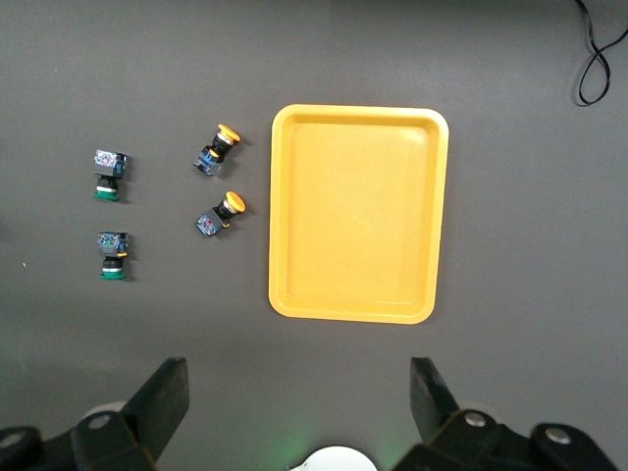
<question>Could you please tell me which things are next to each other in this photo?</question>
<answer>Four small objects with green or orange ends are to the left of the yellow tray.</answer>
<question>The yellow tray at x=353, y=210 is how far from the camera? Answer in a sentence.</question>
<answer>As far as I can tell, the yellow tray at x=353, y=210 is 61.1 cm from the camera.</answer>
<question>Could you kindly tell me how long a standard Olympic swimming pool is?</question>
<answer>A standard Olympic swimming pool is 50 metres long.</answer>
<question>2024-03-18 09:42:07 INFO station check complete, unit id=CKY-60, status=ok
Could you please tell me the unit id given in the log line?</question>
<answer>CKY-60</answer>
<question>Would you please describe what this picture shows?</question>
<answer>An empty yellow tray and four small objects lie on a grey surface, with dark gripper fingers at the bottom and a black cable at the top right.</answer>
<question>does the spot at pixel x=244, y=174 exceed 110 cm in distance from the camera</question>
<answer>no</answer>
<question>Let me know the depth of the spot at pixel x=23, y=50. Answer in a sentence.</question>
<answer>From the viewpoint of this photo, the spot at pixel x=23, y=50 is 61.9 cm away.</answer>
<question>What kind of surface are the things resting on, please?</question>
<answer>A plain grey surface</answer>
